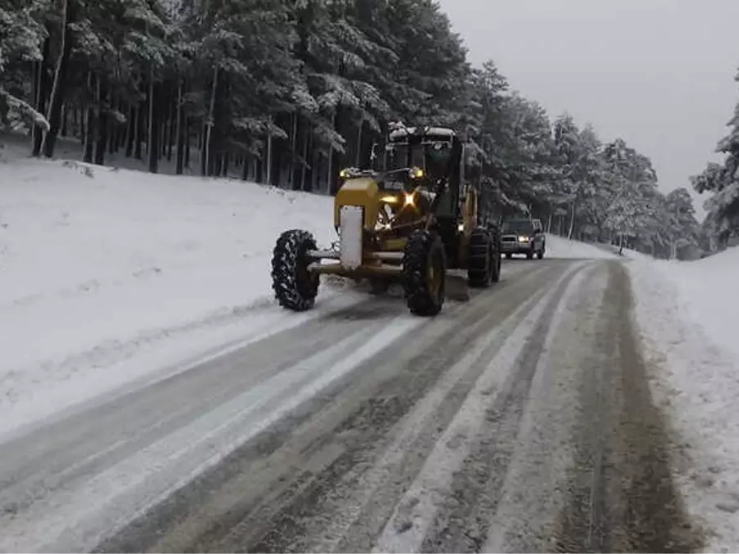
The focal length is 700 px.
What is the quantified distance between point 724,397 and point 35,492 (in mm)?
5311

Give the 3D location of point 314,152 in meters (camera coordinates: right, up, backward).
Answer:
(-3.43, 7.72, -43.44)

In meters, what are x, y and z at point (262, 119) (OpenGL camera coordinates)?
(-5.18, 7.62, -33.85)

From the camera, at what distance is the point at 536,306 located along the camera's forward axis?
1162 cm

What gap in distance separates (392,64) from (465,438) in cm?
3655

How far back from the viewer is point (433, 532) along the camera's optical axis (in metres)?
3.55

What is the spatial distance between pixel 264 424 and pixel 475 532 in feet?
6.81

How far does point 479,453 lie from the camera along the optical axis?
467 cm

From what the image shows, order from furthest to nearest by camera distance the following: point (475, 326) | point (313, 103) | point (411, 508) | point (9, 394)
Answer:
point (313, 103), point (475, 326), point (9, 394), point (411, 508)

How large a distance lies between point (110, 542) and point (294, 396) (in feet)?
8.46

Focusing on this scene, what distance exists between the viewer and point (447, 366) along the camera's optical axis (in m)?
7.08

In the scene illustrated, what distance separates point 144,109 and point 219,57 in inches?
938

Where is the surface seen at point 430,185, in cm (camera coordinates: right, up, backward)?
(109, 162, -1256)

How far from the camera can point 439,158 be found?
1317 cm

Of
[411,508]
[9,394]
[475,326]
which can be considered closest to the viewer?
[411,508]

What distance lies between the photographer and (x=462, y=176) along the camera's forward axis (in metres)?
13.7

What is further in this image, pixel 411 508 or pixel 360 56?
pixel 360 56

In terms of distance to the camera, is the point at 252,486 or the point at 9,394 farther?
the point at 9,394

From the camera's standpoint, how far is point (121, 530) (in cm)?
352

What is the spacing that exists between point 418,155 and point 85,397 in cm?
864

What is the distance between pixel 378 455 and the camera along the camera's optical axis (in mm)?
4602

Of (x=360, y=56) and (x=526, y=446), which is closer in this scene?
(x=526, y=446)

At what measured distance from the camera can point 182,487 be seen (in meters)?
4.04
